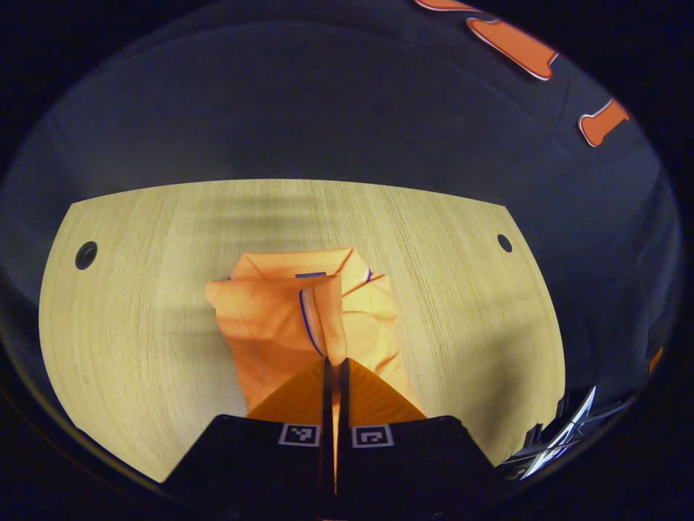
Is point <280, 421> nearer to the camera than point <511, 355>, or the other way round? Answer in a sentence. Pretty sure it's point <280, 421>.
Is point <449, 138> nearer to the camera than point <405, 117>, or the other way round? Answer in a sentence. Pretty sure it's point <405, 117>.
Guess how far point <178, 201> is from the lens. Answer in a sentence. That's 11.8 inches.
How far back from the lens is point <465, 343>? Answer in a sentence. I'd say 11.7 inches.
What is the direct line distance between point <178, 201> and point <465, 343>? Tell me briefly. 20.7 inches
